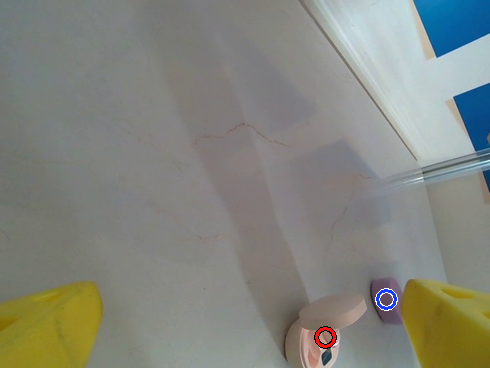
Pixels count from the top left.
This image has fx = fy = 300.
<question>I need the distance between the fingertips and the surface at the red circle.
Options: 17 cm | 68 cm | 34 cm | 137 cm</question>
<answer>17 cm</answer>
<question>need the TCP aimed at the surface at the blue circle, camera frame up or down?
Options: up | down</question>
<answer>down</answer>
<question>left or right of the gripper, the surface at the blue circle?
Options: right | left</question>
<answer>right</answer>
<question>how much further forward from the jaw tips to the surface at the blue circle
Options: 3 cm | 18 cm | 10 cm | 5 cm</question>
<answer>18 cm</answer>
